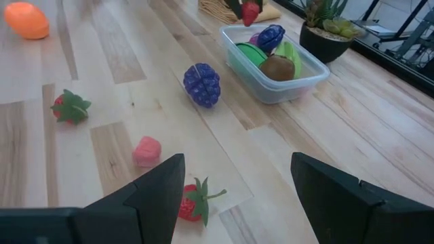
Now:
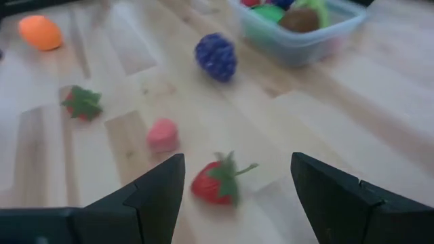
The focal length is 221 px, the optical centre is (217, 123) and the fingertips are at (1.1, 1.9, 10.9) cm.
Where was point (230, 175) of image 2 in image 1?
[204, 198]
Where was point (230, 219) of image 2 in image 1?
[197, 236]
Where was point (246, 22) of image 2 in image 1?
[232, 55]
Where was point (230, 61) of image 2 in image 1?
[215, 92]
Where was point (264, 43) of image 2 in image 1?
[244, 77]
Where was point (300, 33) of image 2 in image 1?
[275, 80]
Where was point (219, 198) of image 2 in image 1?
[192, 217]
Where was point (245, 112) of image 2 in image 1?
[222, 140]
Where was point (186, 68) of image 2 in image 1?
[174, 87]
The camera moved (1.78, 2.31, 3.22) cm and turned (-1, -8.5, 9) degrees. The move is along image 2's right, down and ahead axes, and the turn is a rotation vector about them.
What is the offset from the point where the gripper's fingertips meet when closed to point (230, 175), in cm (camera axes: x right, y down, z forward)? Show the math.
Same point in image 1: (204, 198)
Lens distortion: small
With the camera's turn undone = (204, 198) rotated by (1, 8.5, -9) degrees = (248, 193)
Parallax in x = 248 - 230 = 18 px
Pixels from centre = 248 - 217 = 31 px
Depth = (focal length × move right - pixels from centre × move ahead) / parallax = (221 × 1.78 - 31 × 3.22) / 18 = (393.38 - 99.82) / 18 = 293.56 / 18 = 16.3 cm
Right of the camera = (x - centre x) × depth / focal length = (230 - 217) × 16.3 / 221 = 1.0 cm
Down from the camera = (y - centre y) × depth / focal length = (175 - 123) × 16.3 / 221 = 3.8 cm
Offset = (right, down, depth) - fingertips = (1.0, 3.8, 16.3) - (1.1, 1.9, 10.9) = (-0.1, 1.9, 5.4) cm
If I closed now, would that point be between the fingertips? no
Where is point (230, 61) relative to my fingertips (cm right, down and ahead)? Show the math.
Same point in image 1: (215, 92)
Lens distortion: small
With the camera's turn undone = (215, 92) rotated by (1, 8.5, -9) degrees = (243, 86)
Parallax in y = 86 - 61 = 25 px
Pixels from centre = 86 - 123 = -37 px
Depth = (focal length × move down - pixels from centre × move ahead) / parallax = (221 × 2.31 - (-37) × 3.22) / 25 = (510.51 - (-119.14)) / 25 = 629.65 / 25 = 25.2 cm
Right of the camera = (x - centre x) × depth / focal length = (230 - 217) × 25.2 / 221 = 1.5 cm
Down from the camera = (y - centre y) × depth / focal length = (61 - 123) × 25.2 / 221 = -7.1 cm
Offset = (right, down, depth) - fingertips = (1.5, -7.1, 25.2) - (1.1, 1.9, 10.9) = (0.4, -9.0, 14.3) cm
If I closed now, would that point be between the fingertips? no
